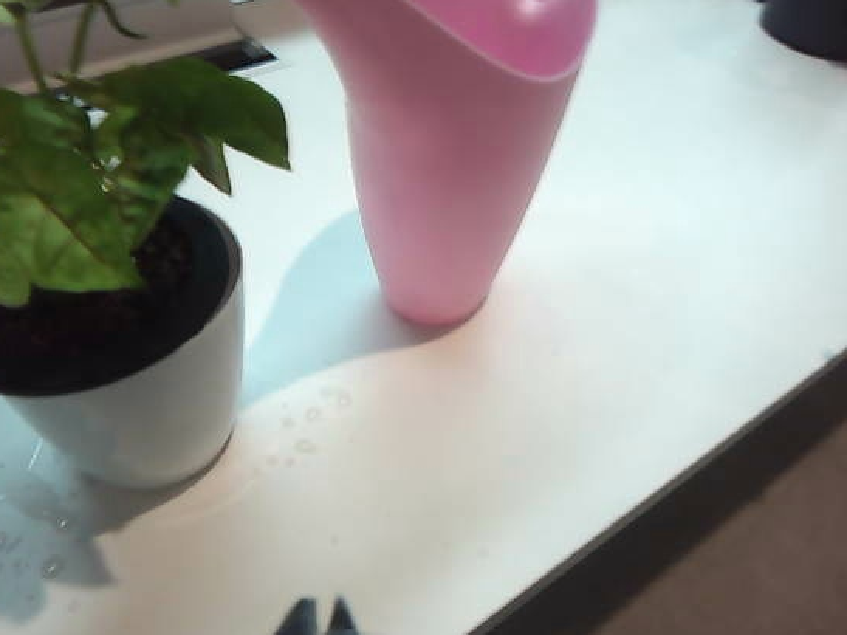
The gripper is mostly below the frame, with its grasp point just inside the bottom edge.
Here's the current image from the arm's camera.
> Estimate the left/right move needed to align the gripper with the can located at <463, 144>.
right 4.2 cm
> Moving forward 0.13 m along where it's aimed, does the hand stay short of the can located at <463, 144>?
yes
